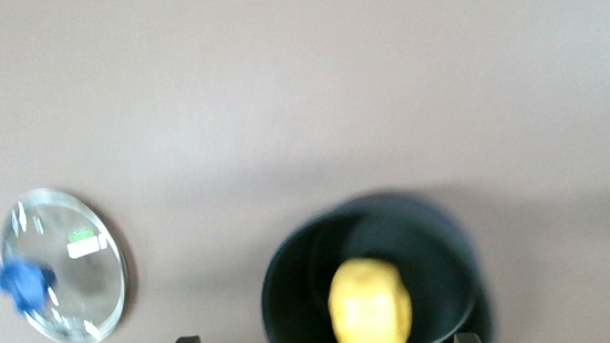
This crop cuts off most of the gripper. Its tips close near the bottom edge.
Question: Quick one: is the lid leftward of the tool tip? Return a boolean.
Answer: True

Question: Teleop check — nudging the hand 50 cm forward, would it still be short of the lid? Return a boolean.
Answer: False

